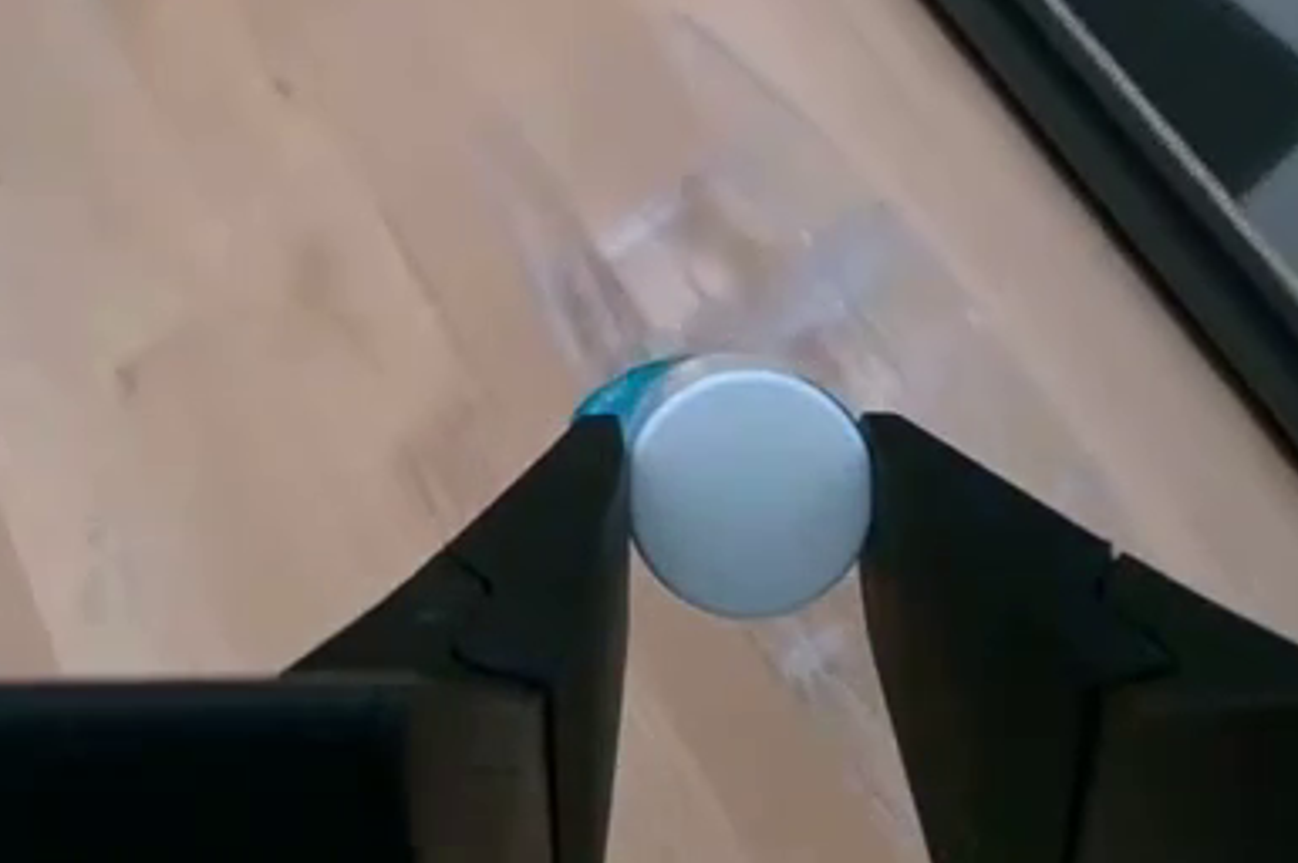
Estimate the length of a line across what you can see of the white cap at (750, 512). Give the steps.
Real size ≈ 2.2 cm
Opposite edges: (750, 365), (750, 615)
Size in the image = 615 - 365 = 250 px
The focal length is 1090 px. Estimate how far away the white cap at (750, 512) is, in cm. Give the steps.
Depth = focal length × real size / size in the image = 1090 × 2.2 / 250 = 9.6 cm
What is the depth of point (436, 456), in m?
0.29
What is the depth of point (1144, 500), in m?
0.26
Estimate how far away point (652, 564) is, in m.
0.10
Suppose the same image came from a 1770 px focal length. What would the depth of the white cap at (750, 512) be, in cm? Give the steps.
Depth = focal length × real size / size in the image = 1770 × 2.2 / 250 = 15.6 cm
